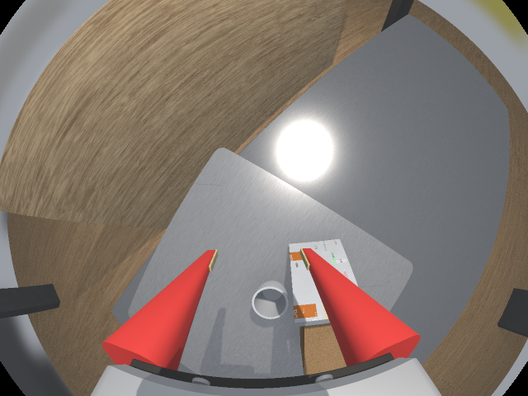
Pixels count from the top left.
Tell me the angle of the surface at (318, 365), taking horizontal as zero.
~0 deg.
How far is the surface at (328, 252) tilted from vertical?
~37 deg.
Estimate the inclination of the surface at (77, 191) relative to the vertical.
~0 deg.
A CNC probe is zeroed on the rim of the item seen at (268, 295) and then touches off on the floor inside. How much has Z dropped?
~2 inches.
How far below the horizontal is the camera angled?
~79 deg.
